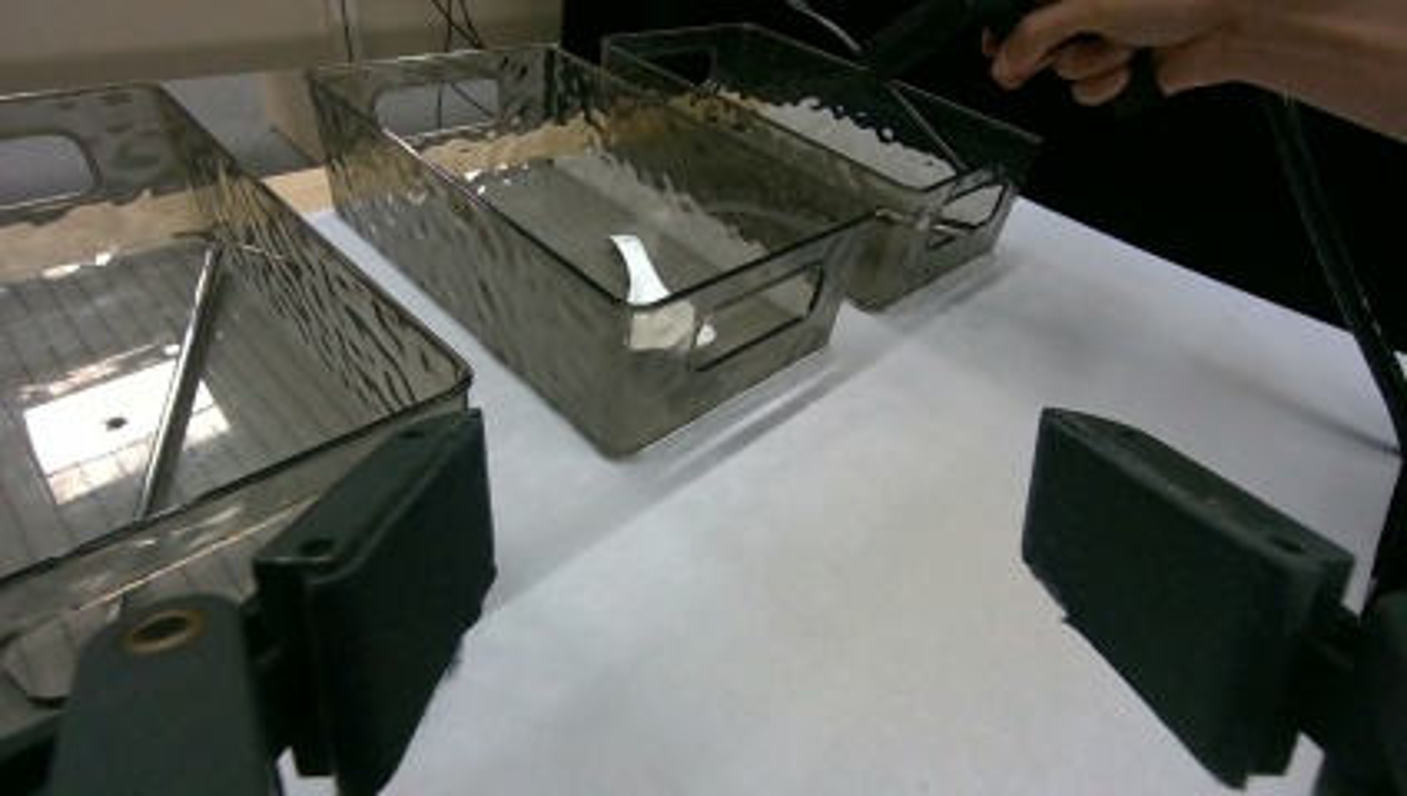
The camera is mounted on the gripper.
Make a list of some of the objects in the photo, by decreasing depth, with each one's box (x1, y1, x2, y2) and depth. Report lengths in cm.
- clear gray plastic bin: [601, 23, 1039, 312], 50.3 cm
- clear gray plastic bin: [309, 46, 869, 458], 38.5 cm
- clear gray plastic bin: [0, 86, 471, 733], 29.6 cm

